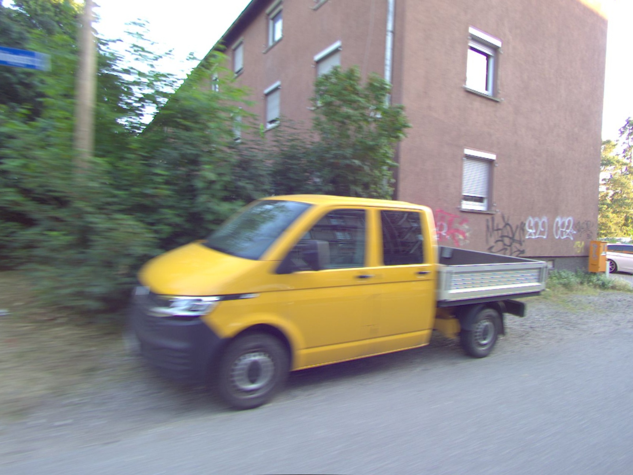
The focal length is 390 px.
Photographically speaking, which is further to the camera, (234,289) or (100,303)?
(100,303)

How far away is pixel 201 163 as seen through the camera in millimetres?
5839

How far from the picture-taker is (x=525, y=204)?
1114cm

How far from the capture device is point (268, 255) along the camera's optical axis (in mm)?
3460

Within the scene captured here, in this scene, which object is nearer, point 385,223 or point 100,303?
point 385,223

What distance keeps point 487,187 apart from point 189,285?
29.8ft

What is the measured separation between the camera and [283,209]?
151 inches

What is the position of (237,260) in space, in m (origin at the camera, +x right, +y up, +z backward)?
(-0.69, -0.19, -3.38)

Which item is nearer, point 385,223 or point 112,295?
point 385,223

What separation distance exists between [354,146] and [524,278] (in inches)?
130

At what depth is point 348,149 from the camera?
691cm

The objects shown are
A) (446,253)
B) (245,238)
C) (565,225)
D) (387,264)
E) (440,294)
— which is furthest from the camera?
(565,225)

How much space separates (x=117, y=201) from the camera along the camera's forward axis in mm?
5587

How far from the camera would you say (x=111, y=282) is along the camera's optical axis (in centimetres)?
463

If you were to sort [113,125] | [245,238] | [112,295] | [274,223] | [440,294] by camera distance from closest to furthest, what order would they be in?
1. [274,223]
2. [245,238]
3. [440,294]
4. [112,295]
5. [113,125]

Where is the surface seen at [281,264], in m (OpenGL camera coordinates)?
(-0.32, -0.23, -3.47)

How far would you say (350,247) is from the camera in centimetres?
410

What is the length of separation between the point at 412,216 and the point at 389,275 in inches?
30.6

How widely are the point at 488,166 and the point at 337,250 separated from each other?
24.7 ft

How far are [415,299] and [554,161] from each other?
994 cm

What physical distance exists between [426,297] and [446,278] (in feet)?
1.07

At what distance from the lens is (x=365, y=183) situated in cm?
766

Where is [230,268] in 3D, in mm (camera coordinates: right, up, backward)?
(-742, -261, -3314)
